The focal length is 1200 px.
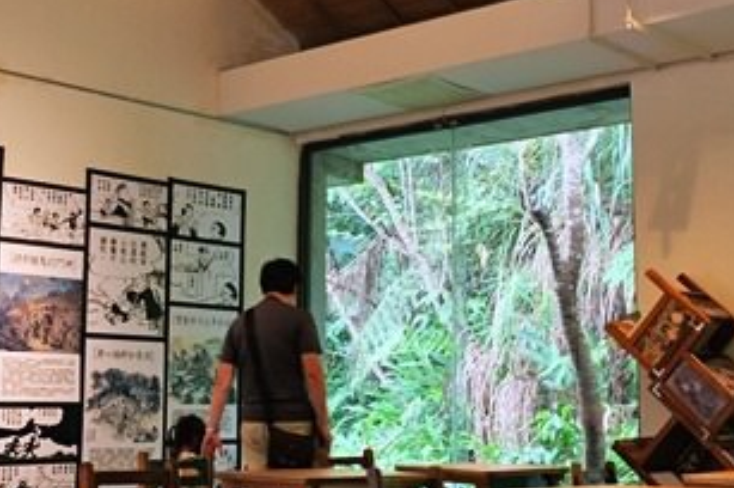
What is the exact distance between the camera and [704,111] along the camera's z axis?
257 inches

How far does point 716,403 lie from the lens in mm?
5881

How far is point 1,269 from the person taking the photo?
6.46 m

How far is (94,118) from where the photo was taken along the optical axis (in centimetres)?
706

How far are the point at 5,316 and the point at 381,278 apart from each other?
2616 millimetres

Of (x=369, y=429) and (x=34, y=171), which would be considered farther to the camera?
(x=369, y=429)

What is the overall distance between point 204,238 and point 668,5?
3.22m

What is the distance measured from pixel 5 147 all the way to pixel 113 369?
1.46m

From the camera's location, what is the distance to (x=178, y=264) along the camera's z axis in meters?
7.47

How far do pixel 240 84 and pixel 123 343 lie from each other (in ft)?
6.24

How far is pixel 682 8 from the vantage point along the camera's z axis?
234 inches

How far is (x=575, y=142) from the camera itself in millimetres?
7349

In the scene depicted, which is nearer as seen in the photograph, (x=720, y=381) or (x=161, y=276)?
(x=720, y=381)

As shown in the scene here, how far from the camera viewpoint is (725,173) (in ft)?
21.0

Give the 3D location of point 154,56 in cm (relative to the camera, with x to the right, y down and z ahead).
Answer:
(-135, -119, 748)

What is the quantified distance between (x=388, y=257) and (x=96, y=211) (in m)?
2.05

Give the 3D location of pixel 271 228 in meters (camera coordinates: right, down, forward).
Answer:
(-0.65, -0.11, 8.13)

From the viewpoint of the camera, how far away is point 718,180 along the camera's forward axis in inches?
253

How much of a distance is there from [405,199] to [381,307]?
2.41 feet

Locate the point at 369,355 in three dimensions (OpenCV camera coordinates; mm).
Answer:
(9, 739, 8025)
